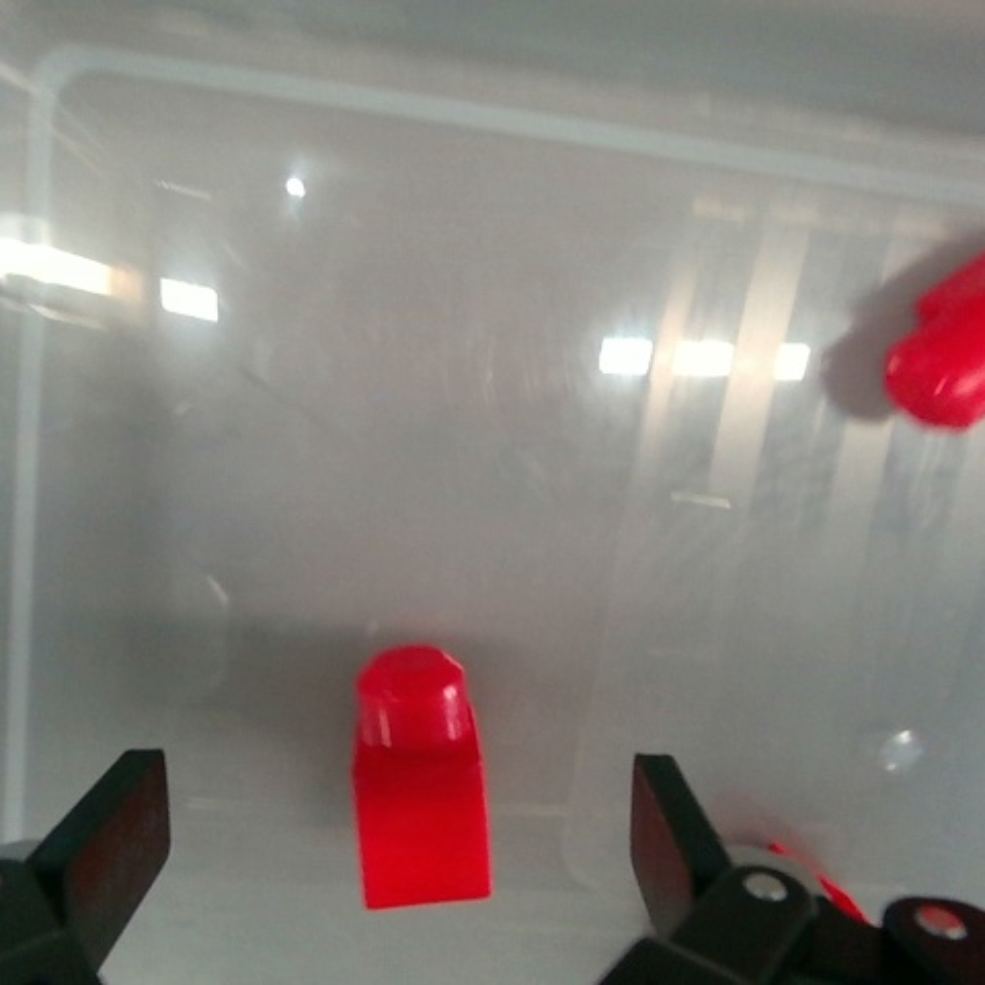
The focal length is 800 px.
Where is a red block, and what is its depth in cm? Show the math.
Location: (417, 768)
Edge pixels: (405, 647), (430, 902)
Size in pixels = sqrt((430 - 405)^2 + (902 - 647)^2) = 256 px
Real size ≈ 6.0 cm
Depth = focal length * real size / size in pixels = 800 * 6.0 / 256 = 18.8 cm
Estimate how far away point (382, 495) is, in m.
0.206
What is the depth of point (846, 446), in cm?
21.0
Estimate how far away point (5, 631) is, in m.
0.207
